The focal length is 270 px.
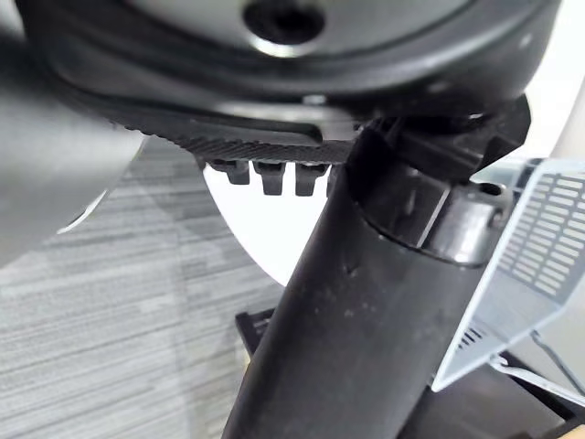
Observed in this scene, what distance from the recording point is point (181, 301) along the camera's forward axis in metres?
0.82

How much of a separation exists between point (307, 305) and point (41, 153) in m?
0.12

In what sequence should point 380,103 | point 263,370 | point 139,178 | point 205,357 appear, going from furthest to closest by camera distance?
point 205,357
point 139,178
point 263,370
point 380,103

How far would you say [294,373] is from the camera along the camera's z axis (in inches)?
2.63

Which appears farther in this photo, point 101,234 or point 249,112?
point 101,234

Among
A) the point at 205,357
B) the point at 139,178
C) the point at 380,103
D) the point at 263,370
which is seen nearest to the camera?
the point at 380,103

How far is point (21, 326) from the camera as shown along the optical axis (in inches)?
25.96

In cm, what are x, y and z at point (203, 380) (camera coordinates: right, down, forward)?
(-36.8, 52.8, 99.8)

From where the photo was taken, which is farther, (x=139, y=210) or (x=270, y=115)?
(x=139, y=210)

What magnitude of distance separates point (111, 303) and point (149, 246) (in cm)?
18.9

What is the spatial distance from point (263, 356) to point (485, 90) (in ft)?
0.25

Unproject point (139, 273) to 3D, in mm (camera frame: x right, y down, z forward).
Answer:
(-439, 106, 731)

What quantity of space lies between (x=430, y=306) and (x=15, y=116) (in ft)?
0.45

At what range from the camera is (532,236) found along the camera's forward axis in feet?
1.70

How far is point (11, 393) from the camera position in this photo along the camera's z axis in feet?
2.35

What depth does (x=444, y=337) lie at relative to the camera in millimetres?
62

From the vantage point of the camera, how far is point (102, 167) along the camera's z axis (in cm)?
14.5

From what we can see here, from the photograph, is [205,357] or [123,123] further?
[205,357]

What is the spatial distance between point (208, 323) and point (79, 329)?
1.086ft

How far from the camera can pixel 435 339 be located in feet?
0.20

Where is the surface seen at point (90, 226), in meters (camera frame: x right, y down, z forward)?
(-0.492, -0.018, 0.633)

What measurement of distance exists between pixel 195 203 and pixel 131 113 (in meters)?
0.70

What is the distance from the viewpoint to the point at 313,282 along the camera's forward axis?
0.07 metres
